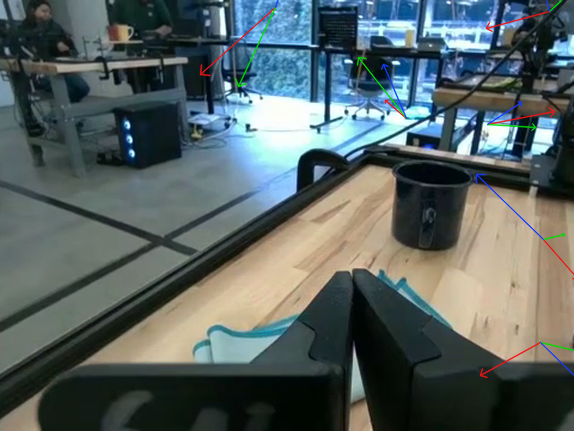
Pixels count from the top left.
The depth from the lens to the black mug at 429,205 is 46 centimeters.
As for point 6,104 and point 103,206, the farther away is point 6,104.
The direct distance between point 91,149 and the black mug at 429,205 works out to 372 centimeters.
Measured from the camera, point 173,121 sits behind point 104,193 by 55 centimeters.
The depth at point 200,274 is 44 centimeters.
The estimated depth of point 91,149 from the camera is 359 centimeters.
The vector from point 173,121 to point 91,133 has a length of 67 centimeters.
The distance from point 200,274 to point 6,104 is 590 centimeters.
